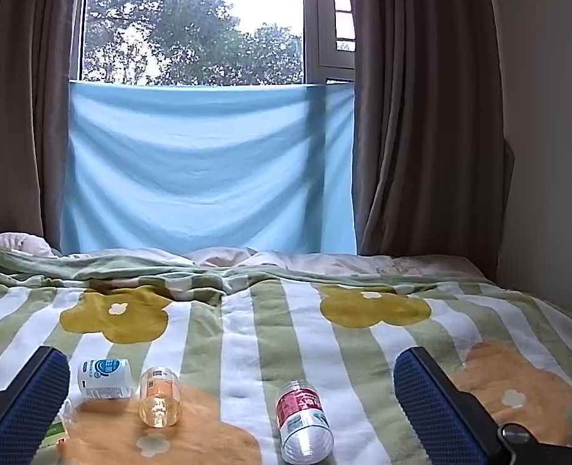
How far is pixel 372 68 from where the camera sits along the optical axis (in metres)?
1.181

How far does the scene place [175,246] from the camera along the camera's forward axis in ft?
4.472

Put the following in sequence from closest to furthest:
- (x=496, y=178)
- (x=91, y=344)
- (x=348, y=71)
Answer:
(x=91, y=344) < (x=496, y=178) < (x=348, y=71)

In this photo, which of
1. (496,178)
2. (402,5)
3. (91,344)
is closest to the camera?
(91,344)

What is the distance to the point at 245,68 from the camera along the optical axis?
132.9 cm

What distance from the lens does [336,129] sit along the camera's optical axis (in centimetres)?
137.9

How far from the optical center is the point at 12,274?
0.819m

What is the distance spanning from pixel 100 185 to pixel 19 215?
0.328 meters

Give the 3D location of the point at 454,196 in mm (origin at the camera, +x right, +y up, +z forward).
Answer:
(619, 129, 1308)

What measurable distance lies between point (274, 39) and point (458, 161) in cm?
80.3

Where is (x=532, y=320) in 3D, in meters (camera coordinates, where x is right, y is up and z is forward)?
(0.537, -0.179, 0.689)

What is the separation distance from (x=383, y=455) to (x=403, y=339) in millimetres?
281

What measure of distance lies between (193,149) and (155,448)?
3.529ft

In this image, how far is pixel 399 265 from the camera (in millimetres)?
1181

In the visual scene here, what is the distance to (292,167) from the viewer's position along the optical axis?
1.387m

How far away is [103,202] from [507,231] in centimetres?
148.4

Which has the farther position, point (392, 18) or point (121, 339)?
point (392, 18)

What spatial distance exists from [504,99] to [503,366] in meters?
1.022

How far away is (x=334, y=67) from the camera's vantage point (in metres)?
1.338

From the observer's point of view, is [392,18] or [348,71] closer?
[392,18]

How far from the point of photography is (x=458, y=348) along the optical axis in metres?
0.648

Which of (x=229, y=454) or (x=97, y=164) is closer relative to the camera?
(x=229, y=454)

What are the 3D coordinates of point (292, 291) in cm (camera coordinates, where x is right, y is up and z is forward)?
(1.7, -13.3, 86.5)
